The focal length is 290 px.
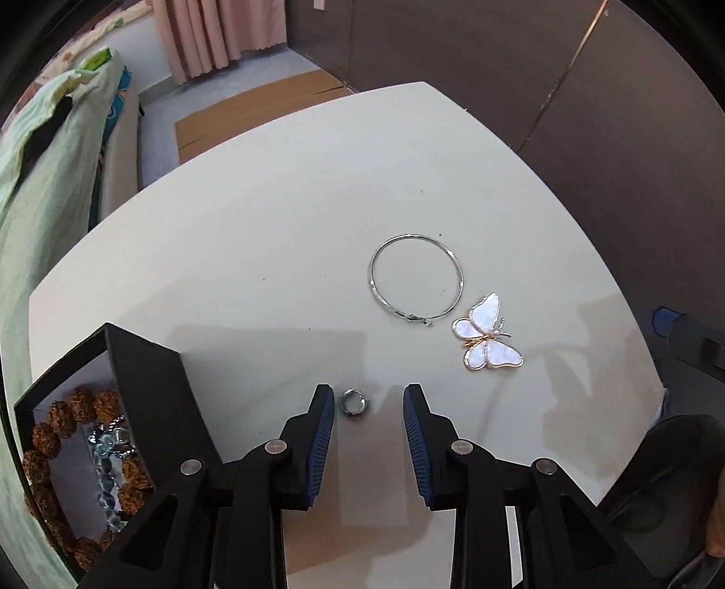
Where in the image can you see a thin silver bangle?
(416,279)

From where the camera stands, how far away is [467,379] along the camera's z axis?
0.13 m

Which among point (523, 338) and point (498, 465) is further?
point (523, 338)

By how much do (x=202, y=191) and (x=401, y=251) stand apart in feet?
0.46

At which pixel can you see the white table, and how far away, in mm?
(271, 227), 156 mm

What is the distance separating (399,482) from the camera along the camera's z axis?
11.2 centimetres

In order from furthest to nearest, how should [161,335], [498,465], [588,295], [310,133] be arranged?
[310,133]
[588,295]
[161,335]
[498,465]

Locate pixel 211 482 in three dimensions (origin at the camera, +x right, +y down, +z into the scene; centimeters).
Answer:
(-4.3, 5.2, 6.0)

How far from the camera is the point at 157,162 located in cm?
76.6

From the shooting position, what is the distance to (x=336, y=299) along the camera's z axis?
0.469 ft

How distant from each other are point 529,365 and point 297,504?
134 millimetres

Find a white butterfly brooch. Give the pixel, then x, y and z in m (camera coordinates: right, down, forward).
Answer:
(486,340), at (0.064, 0.023, 0.138)

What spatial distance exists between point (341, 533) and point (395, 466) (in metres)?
0.04

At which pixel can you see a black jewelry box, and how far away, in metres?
(145, 391), 0.080 metres

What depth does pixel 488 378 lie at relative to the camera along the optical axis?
5.18 inches

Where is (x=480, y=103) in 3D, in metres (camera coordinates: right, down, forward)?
(0.267, -0.448, 0.513)

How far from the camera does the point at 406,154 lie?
7.18 inches

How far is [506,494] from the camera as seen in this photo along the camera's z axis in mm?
56

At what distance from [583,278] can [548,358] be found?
7.0 cm

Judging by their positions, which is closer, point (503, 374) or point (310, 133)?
point (503, 374)

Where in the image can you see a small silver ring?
(355, 401)

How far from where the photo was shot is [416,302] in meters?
0.14
